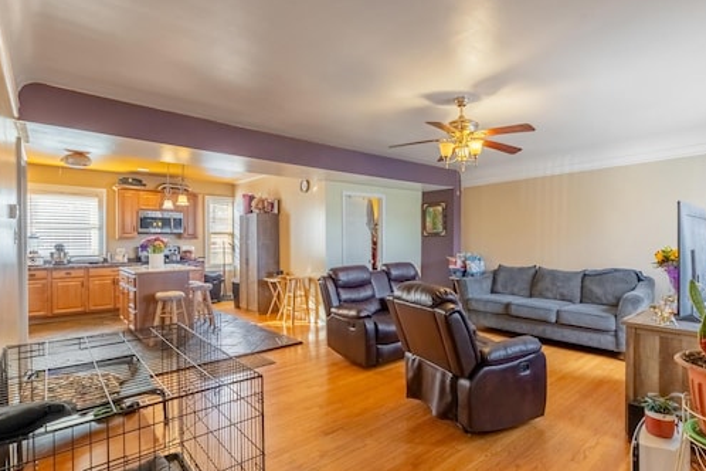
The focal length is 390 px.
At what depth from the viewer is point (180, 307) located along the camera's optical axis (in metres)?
5.47

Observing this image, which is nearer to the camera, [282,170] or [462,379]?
[462,379]

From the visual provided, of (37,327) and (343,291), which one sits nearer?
(343,291)

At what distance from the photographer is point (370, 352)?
12.7 ft

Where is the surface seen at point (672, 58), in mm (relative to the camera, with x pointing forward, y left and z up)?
(2447, -2171, 1195)

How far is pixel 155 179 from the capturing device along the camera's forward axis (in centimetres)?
788

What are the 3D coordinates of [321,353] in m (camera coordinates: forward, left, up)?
(4.43, 0.34, -1.35)

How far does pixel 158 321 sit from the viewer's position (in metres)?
5.32

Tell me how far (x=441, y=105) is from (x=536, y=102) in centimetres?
84

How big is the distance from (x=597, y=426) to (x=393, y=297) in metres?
1.69

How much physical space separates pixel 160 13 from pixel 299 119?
1.88 m

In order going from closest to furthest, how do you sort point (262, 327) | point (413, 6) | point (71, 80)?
point (413, 6) → point (71, 80) → point (262, 327)

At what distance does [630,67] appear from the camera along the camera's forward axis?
8.50 feet

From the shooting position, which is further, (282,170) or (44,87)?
(282,170)

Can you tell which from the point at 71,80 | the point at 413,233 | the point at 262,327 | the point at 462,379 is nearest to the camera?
the point at 462,379

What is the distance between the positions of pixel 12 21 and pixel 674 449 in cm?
397

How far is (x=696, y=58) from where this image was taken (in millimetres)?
2439

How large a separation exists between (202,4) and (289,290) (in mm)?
4432

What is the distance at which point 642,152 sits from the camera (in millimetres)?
4536

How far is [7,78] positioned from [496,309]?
5.09m

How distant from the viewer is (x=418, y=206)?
7.10 meters

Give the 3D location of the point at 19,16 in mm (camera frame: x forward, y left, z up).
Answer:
(2286, 1786, 1182)

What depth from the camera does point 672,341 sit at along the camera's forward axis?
7.39 feet
